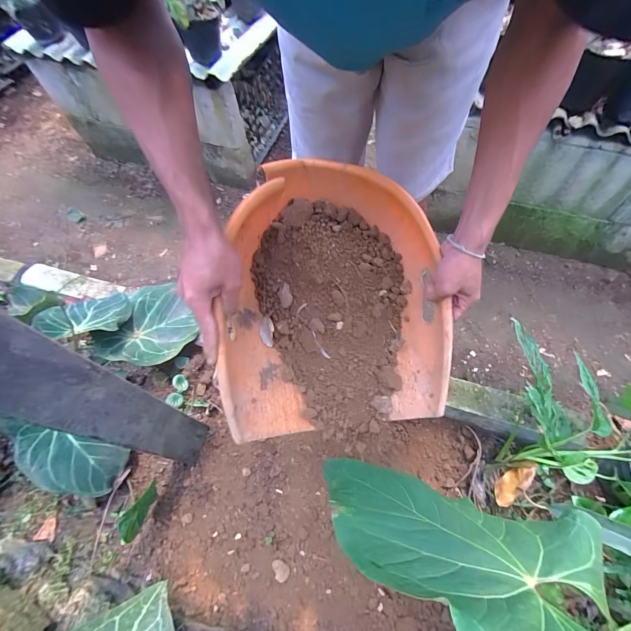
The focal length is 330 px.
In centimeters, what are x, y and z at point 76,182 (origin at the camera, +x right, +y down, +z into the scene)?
(-98.8, -55.4, 143.1)

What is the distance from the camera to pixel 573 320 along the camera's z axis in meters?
1.001

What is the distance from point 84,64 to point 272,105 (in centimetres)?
73.2

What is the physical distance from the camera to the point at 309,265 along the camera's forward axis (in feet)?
1.786

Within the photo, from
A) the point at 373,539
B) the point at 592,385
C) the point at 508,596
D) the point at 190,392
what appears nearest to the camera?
the point at 508,596

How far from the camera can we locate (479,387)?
0.777m

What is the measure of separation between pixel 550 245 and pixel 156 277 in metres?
1.386

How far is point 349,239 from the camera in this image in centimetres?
56.6

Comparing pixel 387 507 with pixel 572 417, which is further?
pixel 572 417

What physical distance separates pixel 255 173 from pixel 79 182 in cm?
74.0

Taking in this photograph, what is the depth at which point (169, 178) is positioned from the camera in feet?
1.261

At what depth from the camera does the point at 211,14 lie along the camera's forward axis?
91.6 centimetres

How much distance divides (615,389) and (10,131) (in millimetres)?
2628

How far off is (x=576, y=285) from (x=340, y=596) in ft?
3.821

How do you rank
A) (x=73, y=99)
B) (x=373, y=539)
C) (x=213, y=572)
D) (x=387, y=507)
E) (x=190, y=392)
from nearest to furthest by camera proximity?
(x=373, y=539)
(x=387, y=507)
(x=213, y=572)
(x=190, y=392)
(x=73, y=99)

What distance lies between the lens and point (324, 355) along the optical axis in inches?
20.68

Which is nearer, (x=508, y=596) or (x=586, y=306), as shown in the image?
(x=508, y=596)

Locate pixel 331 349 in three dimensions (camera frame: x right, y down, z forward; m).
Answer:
(0.029, 0.056, 0.534)

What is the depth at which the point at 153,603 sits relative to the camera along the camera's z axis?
54.3 centimetres

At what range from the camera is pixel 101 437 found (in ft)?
1.722

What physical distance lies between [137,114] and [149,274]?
0.910m

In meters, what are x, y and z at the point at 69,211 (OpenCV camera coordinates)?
(-0.959, -0.408, 1.353)

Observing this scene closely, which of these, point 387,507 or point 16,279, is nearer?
point 387,507
